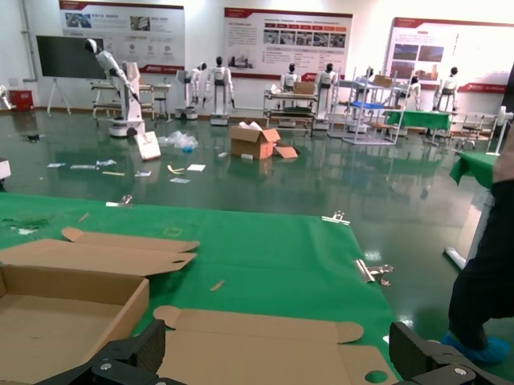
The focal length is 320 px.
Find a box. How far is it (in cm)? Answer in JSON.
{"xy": [252, 142], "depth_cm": 444.4}
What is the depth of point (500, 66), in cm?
612.7
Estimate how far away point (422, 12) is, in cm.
613.7
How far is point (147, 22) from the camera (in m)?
6.555
